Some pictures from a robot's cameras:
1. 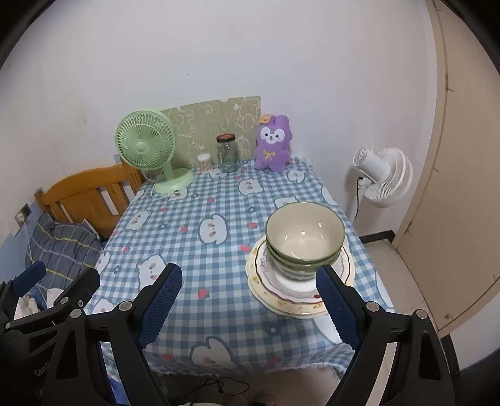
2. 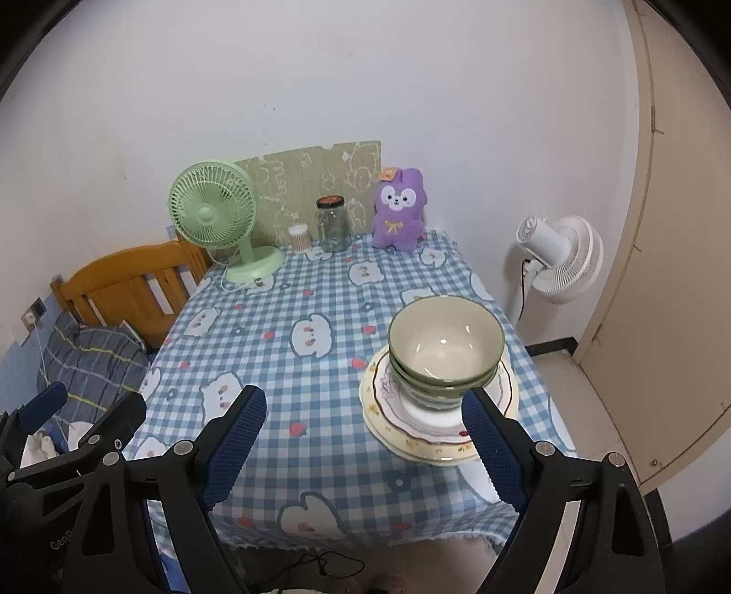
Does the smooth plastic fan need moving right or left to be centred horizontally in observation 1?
right
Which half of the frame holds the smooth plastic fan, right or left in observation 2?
left
